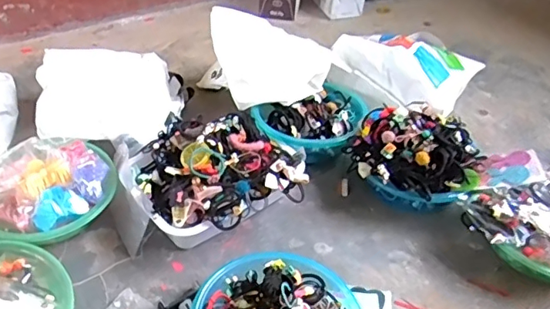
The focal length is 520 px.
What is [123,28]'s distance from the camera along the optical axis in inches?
56.06

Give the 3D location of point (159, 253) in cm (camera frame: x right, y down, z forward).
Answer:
(-19.0, 16.3, 83.3)

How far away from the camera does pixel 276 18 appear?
151.7 centimetres

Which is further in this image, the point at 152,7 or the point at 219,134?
the point at 152,7

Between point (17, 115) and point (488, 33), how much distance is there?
4.052ft

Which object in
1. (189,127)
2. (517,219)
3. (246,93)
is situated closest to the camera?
(517,219)

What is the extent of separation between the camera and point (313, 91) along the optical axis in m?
1.061

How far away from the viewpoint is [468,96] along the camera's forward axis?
125.0 centimetres

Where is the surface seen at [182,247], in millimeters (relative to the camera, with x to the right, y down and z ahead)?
(-154, 155, 840)

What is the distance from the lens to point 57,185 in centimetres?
79.3

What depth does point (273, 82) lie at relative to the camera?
107.4 cm

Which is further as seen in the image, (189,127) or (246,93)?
(246,93)

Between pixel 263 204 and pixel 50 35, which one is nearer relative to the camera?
pixel 263 204

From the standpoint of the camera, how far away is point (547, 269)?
79.6cm

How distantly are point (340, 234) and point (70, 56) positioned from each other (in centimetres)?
66.0

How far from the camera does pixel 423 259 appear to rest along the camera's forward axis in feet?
2.861

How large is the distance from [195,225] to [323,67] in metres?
0.467

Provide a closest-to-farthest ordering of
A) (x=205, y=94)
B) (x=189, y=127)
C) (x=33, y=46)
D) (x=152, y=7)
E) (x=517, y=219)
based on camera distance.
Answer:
(x=517, y=219)
(x=189, y=127)
(x=205, y=94)
(x=33, y=46)
(x=152, y=7)

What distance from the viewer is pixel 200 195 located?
0.789m

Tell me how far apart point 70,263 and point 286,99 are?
20.66 inches

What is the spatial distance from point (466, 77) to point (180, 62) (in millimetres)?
681

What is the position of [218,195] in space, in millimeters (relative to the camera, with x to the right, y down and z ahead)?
(-89, 63, 794)

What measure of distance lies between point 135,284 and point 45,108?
1.413 feet
